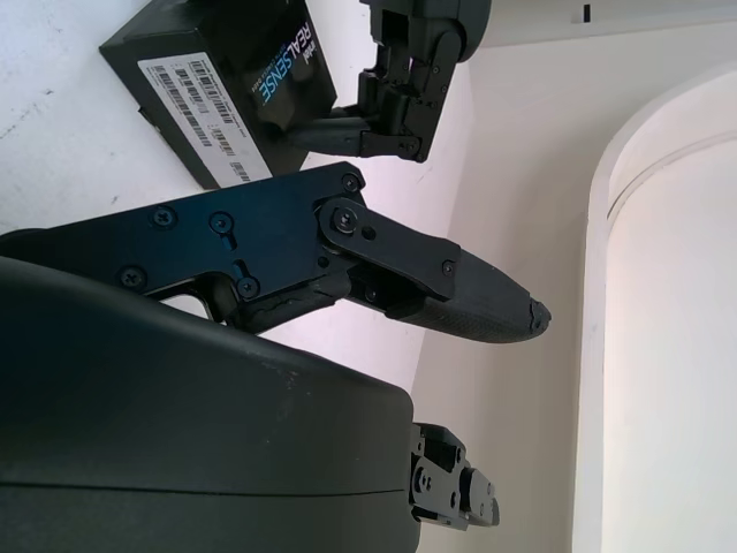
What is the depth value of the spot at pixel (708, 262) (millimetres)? 913 millimeters
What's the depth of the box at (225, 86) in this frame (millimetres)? 198 millimeters
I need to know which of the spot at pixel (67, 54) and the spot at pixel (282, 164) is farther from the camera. the spot at pixel (282, 164)
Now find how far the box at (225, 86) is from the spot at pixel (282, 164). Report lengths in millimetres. 60 millimeters
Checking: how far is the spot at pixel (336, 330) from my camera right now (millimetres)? 452 millimeters
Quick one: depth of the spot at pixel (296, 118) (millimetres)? 255 millimeters
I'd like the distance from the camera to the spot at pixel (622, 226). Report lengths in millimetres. 1021 millimeters
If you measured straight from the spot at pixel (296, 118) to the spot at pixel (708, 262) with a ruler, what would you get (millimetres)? 976 millimeters
